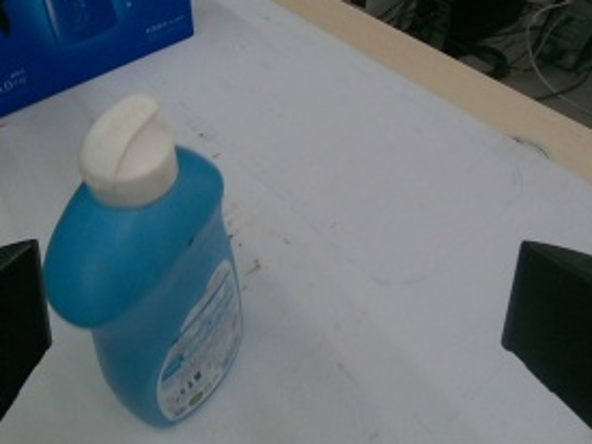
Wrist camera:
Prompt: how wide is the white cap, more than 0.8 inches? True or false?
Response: True.

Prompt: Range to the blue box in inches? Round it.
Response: It's 17 inches away.

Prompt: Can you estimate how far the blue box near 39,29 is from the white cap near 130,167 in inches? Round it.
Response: Looks like 14 inches.

